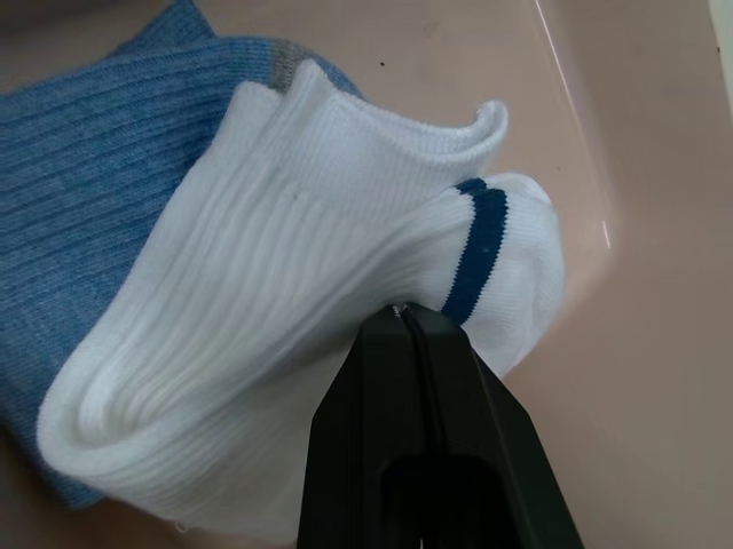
Input: Camera-to-light blue sock at column 93, row 137 range?
Output: 89 mm
Input: Camera-to-pixel column 247, row 440 range?
Output: 84 mm
Input: Camera-to-pixel column 50, row 154 range?
Output: 87 mm
Input: Camera-to-pixel column 394, row 422 range?
Output: 61 mm
